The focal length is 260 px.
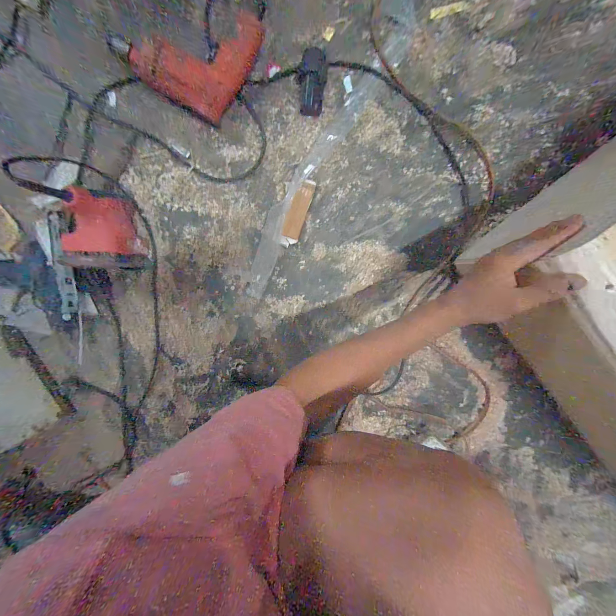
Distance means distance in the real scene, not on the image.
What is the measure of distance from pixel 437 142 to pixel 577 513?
860 mm

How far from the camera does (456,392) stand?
0.56 m

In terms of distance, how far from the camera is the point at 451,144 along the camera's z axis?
1.568ft

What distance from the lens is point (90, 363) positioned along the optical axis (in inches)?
22.24

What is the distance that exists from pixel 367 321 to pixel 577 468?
0.55 meters

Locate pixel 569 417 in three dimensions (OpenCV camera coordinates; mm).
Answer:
(545, 229, 539)

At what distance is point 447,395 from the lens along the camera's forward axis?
56.1 centimetres

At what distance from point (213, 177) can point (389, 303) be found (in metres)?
0.43

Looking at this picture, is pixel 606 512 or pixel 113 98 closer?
pixel 113 98

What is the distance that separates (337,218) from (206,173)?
0.892 ft

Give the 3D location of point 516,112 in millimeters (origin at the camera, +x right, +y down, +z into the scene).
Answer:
(372, -350, 463)

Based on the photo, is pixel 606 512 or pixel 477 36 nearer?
pixel 477 36

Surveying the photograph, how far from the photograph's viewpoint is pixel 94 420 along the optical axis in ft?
1.91

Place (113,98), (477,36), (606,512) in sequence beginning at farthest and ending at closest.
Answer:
(606,512) > (113,98) > (477,36)

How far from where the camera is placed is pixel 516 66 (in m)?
0.45

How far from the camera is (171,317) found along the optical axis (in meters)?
0.54

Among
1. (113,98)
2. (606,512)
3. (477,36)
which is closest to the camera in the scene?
(477,36)

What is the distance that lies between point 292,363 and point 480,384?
399 millimetres

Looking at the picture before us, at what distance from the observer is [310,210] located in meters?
0.51

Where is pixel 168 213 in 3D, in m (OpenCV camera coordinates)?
(-0.271, -0.183, 0.502)

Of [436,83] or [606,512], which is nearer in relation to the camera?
[436,83]

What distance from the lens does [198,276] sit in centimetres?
53.1

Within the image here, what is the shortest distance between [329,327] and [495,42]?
58.5 cm
